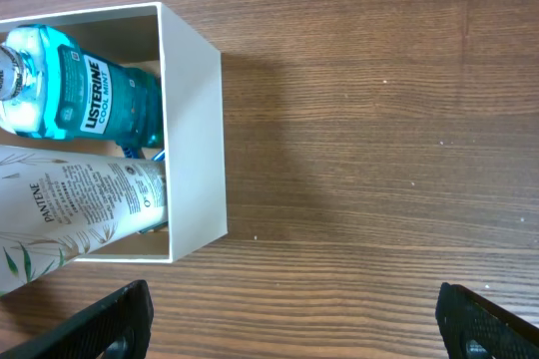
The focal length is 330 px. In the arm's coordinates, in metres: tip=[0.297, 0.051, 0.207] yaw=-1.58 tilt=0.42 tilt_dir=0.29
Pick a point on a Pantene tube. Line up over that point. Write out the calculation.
Pantene tube: at (71, 200)
Spot straight below the gripper: (333, 209)
Gap right in the picture ≈ -0.134 m
Gap up in the picture ≈ 0.020 m
Picture right, in the arm's axes = (cos(yaw), sin(yaw)) = (cos(-1.58), sin(-1.58)) = (-0.009, -1.000)
Picture up, in the arm's axes = (-sin(yaw), cos(yaw)) = (1.000, -0.009)
Move = gap right × picture right + gap up × picture up = -0.134 × (-0.009, -1.000) + 0.020 × (1.000, -0.009) = (0.021, 0.134) m
Goal = tip + move = (0.297, 0.051) + (0.021, 0.134) = (0.318, 0.185) m
Length of the move = √(0.021² + 0.134²) = 0.136 m
Lined up to begin with (within 0.02 m)? 0.136 ≥ 0.02, so no
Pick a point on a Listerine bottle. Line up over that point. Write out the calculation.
Listerine bottle: at (64, 96)
Spot straight below the gripper: (333, 209)
Gap right in the picture ≈ -0.176 m
Gap up in the picture ≈ 0.086 m
Picture right, in the arm's axes = (cos(yaw), sin(yaw)) = (cos(-1.58), sin(-1.58)) = (-0.009, -1.000)
Picture up, in the arm's axes = (-sin(yaw), cos(yaw)) = (1.000, -0.009)
Move = gap right × picture right + gap up × picture up = -0.176 × (-0.009, -1.000) + 0.086 × (1.000, -0.009) = (0.088, 0.175) m
Goal = tip + move = (0.297, 0.051) + (0.088, 0.175) = (0.385, 0.226) m
Length of the move = √(0.088² + 0.175²) = 0.196 m
Lined up to begin with (within 0.02 m)? 0.196 ≥ 0.02, so no
